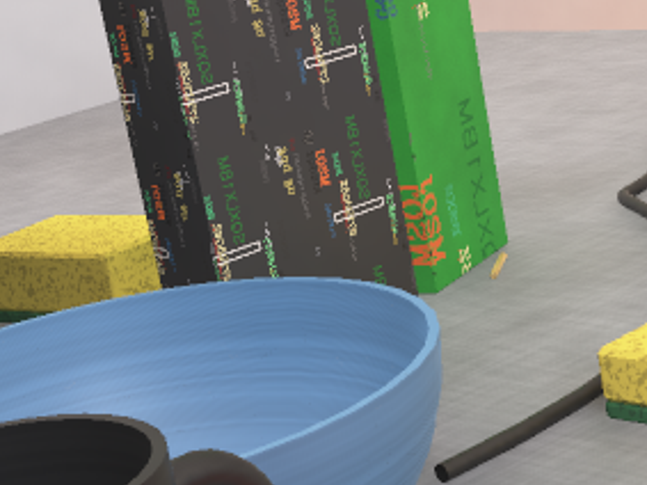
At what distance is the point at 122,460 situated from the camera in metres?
0.402

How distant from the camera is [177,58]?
24.46 inches

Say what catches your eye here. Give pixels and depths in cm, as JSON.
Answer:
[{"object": "box", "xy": [252, 88], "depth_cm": 64.0}]

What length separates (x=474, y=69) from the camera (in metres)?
0.867

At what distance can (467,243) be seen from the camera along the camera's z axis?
33.72 inches

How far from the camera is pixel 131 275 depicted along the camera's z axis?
0.874 meters

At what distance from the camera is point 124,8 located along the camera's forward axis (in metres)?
0.635

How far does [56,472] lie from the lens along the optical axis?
0.412 meters

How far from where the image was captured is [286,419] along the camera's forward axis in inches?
23.93
